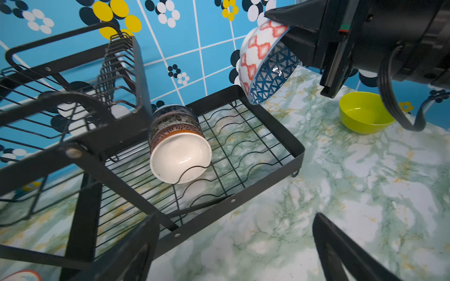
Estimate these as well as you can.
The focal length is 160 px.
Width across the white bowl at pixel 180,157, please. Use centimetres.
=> Approx. 11.3 centimetres
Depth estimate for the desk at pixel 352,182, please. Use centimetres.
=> Approx. 30.5 centimetres
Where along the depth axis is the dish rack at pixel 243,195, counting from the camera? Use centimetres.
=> Approx. 26.9 centimetres
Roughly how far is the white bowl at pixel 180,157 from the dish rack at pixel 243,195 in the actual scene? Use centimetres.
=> Approx. 17.1 centimetres
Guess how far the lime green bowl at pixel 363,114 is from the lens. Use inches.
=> Approx. 15.8 inches
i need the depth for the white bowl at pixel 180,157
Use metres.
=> Approx. 0.359 metres
